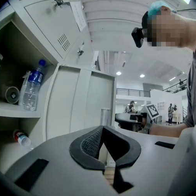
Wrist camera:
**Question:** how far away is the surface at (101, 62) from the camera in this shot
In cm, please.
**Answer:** 429 cm

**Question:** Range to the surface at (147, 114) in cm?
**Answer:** 18 cm

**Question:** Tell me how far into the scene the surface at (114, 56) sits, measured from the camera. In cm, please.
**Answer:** 361 cm

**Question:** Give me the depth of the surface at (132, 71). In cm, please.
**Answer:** 437 cm

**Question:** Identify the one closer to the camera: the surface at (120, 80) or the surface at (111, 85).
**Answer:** the surface at (111, 85)

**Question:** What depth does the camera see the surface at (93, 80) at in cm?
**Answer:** 23 cm

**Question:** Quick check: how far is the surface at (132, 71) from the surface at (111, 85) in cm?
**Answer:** 551 cm

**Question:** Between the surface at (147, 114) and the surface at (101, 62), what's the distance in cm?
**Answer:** 505 cm

